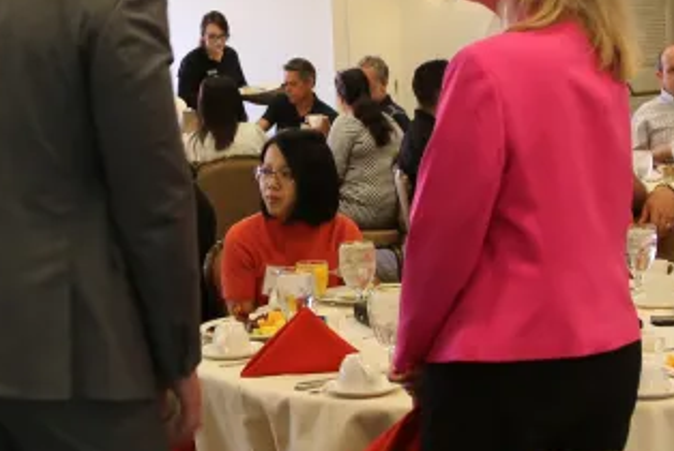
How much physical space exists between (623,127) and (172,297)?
777 mm

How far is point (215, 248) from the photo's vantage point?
5148 mm

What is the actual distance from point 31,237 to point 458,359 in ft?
2.20

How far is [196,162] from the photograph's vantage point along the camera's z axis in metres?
8.14

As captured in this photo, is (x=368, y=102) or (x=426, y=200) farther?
(x=368, y=102)

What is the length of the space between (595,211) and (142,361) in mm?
740

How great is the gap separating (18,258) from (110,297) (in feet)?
0.47

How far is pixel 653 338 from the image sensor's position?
12.1 ft

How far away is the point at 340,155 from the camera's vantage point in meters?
7.68

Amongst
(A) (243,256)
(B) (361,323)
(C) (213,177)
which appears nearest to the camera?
(B) (361,323)

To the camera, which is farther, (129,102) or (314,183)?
(314,183)

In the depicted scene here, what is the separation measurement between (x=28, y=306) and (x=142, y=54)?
404mm

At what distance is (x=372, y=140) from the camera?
7.66 meters

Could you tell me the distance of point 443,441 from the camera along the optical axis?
8.73ft

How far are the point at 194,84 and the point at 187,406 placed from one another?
9762 millimetres

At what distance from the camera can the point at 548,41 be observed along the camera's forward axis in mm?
2565

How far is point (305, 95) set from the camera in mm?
10157

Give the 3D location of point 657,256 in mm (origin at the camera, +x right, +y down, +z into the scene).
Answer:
(1015, 99, 5185)

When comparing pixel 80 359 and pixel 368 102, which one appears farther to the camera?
pixel 368 102

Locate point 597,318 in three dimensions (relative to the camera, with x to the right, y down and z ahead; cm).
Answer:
(41, 15, 259)

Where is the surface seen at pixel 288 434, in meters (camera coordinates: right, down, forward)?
(-0.10, 0.43, 3.43)

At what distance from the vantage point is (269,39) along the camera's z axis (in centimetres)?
1320

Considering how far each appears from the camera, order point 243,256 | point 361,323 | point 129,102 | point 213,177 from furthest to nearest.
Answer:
point 213,177 → point 243,256 → point 361,323 → point 129,102
